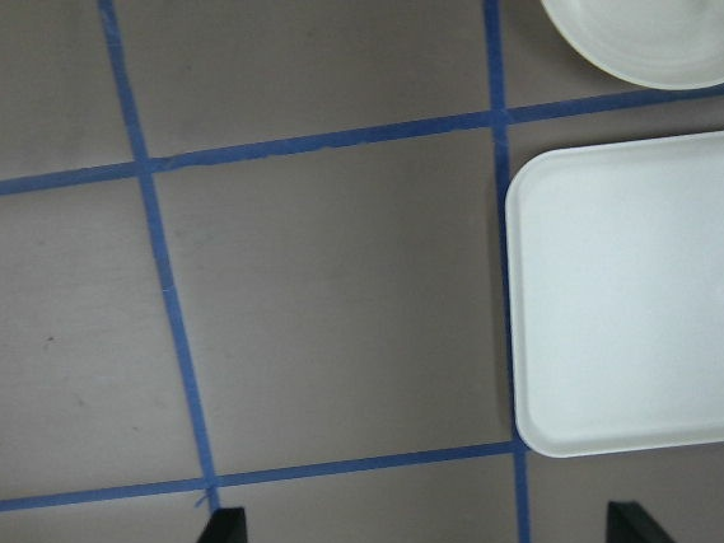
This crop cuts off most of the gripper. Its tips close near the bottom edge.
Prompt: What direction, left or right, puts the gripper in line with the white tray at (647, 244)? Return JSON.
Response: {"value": "right"}

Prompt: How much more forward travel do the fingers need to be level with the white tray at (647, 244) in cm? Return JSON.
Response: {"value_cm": 26}

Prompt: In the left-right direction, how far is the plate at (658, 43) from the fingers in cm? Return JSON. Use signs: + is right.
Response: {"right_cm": 16}

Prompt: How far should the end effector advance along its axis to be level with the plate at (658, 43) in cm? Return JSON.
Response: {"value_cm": 24}

